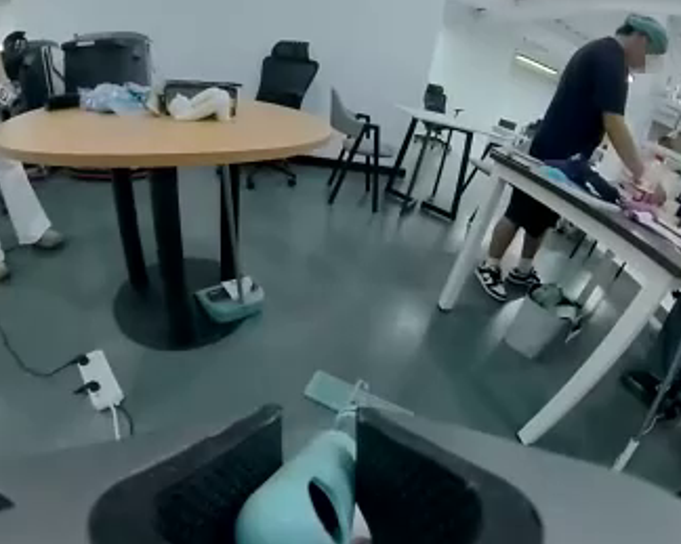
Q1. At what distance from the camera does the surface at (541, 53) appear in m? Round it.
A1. Roughly 3.9 meters.

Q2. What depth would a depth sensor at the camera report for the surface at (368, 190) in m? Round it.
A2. Estimated at 2.5 meters.

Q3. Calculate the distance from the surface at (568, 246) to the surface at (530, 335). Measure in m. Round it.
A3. Around 1.8 meters.

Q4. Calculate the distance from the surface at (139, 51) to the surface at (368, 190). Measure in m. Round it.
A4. Roughly 1.9 meters.

